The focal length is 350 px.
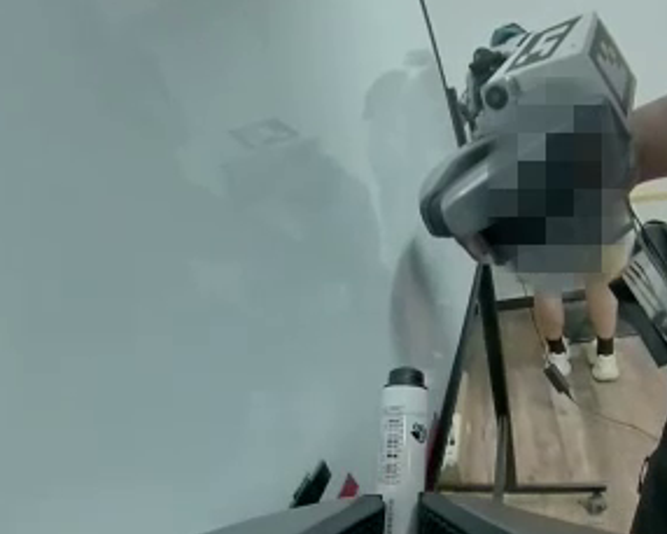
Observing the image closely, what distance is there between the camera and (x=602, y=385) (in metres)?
1.093

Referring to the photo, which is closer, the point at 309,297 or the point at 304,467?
the point at 304,467

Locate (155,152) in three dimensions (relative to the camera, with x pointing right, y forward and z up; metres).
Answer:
(-0.050, 0.097, 0.033)

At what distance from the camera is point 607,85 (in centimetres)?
16.7

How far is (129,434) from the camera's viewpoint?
73mm

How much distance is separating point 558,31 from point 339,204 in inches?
7.61

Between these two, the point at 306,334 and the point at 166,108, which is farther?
the point at 306,334

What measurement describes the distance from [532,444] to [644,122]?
1.129m

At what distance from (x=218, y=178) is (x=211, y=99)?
0.096 feet

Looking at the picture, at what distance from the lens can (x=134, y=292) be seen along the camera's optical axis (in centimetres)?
8.4

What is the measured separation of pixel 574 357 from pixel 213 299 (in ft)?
5.502

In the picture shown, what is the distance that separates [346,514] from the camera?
0.281 ft

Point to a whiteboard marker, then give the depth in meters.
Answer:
(397, 432), 0.102 meters

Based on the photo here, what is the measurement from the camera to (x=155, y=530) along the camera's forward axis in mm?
69

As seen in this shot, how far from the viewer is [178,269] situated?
97 millimetres

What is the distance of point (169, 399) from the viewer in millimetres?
85

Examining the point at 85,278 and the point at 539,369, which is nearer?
the point at 85,278

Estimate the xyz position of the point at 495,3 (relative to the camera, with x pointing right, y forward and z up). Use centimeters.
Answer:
(80.1, 159.1, 146.5)
